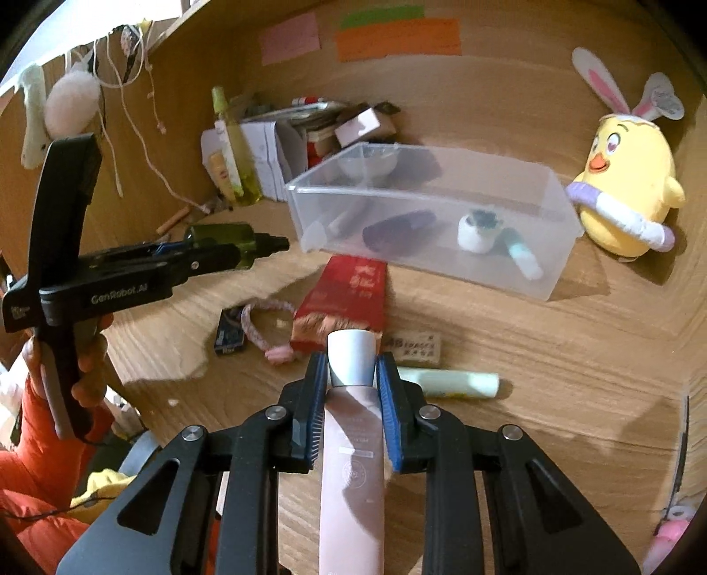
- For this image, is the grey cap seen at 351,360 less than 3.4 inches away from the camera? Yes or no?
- no
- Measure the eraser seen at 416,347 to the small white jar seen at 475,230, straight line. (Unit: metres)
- 0.098 metres
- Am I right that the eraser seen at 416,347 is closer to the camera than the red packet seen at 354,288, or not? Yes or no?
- yes
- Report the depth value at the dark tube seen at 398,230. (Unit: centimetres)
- 22.1 centimetres
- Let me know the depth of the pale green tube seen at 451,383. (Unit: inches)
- 5.7 inches
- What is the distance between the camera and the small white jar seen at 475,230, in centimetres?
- 18.5 centimetres
